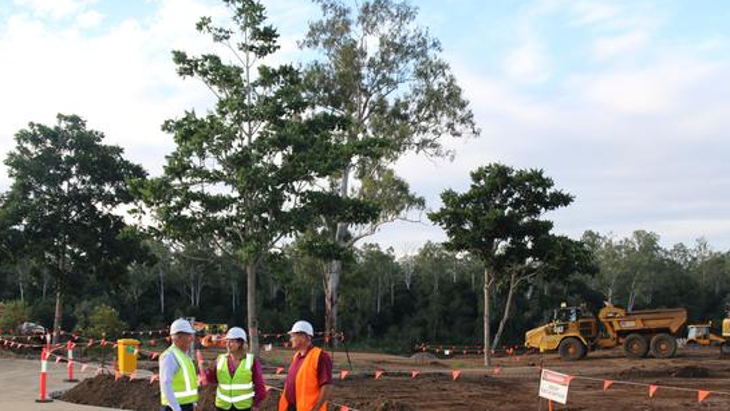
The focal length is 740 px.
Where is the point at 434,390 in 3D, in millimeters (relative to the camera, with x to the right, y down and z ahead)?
(1684, 4474, 17801)

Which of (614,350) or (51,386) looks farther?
(614,350)

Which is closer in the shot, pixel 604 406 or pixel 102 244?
pixel 604 406

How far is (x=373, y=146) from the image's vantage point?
19.7 metres

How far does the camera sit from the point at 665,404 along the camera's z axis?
14.9 metres

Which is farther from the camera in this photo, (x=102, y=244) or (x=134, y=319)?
(x=134, y=319)

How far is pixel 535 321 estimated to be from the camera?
57.7 m

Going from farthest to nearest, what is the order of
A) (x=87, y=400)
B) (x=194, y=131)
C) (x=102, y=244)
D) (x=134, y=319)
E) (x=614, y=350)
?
(x=134, y=319) → (x=614, y=350) → (x=102, y=244) → (x=194, y=131) → (x=87, y=400)

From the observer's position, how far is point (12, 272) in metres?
55.6

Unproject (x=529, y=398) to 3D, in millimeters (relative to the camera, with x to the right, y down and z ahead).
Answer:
(3631, 4255, 16288)

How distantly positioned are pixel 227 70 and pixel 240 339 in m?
13.7

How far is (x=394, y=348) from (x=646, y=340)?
76.1 ft

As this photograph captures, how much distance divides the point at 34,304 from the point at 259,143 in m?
32.0

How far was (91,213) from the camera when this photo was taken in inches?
1101

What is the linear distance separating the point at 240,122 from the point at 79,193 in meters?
11.5

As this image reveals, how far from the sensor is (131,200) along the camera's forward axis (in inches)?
1133

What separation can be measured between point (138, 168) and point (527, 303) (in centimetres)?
3822

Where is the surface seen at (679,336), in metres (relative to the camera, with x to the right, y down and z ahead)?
(14.33, 5.98, 33.91)

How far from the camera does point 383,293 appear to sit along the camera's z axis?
7083 centimetres

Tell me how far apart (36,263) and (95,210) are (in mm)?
2886

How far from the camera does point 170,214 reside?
1863 cm

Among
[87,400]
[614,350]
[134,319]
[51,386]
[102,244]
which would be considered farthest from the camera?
[134,319]

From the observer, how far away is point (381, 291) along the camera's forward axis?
2749 inches
